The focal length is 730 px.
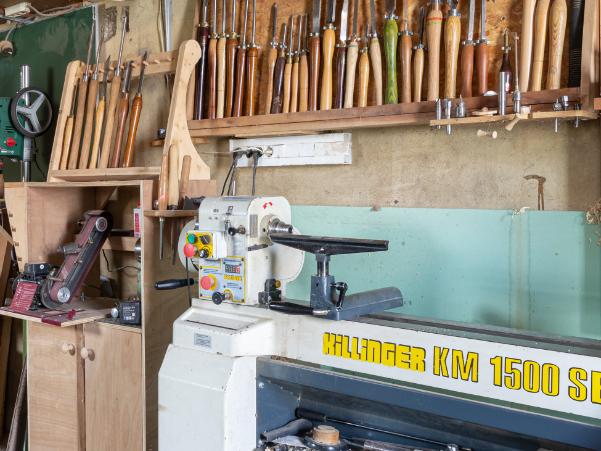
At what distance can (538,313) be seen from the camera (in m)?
2.15

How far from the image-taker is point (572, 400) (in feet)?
4.92

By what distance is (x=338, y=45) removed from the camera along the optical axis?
2415mm

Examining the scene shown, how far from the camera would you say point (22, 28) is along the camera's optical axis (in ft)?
12.3

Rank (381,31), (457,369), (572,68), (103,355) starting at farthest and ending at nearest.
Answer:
(103,355) > (381,31) > (572,68) > (457,369)

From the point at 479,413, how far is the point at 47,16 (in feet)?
9.71

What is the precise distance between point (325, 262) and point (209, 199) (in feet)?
1.58

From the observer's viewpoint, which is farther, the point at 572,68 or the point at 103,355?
the point at 103,355

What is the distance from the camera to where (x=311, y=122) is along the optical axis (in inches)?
96.2

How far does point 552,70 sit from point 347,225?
891 mm

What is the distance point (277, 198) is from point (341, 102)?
0.44 m

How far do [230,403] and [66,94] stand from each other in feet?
6.08

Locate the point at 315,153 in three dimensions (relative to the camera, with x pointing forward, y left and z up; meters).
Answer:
(2.60, -0.05, 0.26)

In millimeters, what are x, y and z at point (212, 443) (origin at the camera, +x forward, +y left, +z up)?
(1933, 226, -557)

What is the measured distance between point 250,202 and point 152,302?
0.78m

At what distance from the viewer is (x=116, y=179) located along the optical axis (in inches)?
114

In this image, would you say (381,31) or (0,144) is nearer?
(381,31)

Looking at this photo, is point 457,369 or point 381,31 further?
point 381,31

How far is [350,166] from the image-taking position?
255 cm

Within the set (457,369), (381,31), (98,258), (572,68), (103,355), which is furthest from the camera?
(98,258)

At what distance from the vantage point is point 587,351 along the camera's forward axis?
154 cm

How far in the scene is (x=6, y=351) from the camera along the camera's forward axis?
3827mm

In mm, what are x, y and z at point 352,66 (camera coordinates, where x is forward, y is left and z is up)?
(2359, -169, 522)
